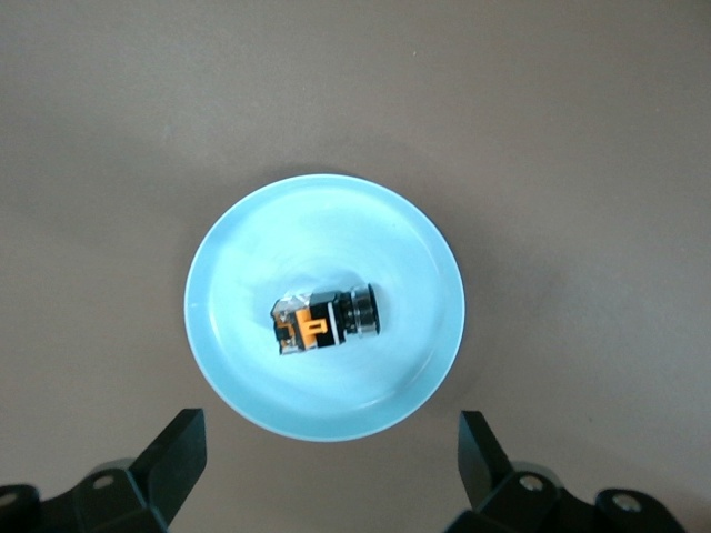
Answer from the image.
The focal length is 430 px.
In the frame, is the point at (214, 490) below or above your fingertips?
Below.

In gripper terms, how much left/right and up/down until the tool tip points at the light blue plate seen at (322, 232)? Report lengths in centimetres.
1.4cm left, 7.7cm up.

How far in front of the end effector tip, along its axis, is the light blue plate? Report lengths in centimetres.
About 13.3cm.

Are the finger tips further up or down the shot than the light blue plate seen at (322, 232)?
Down.

